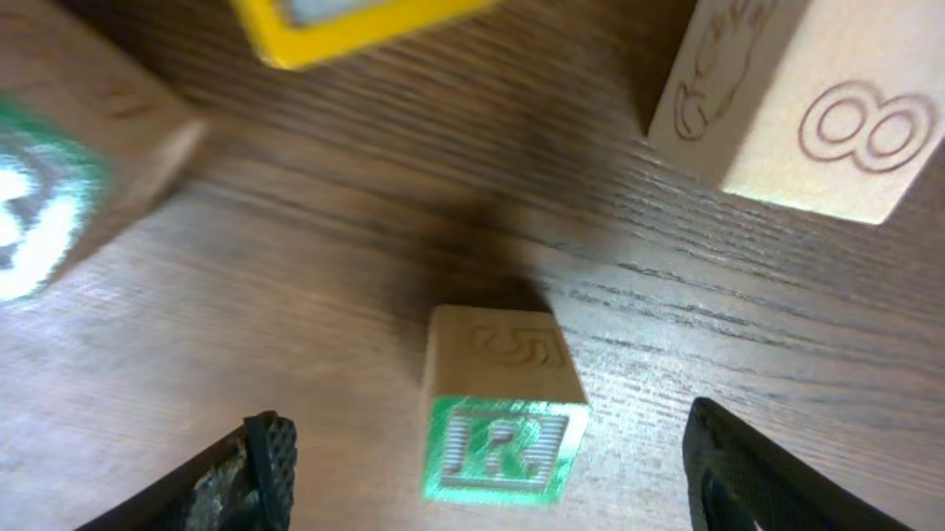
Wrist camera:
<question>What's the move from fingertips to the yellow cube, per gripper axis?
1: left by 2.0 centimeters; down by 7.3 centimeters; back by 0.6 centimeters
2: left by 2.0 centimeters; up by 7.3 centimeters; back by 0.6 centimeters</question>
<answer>2</answer>
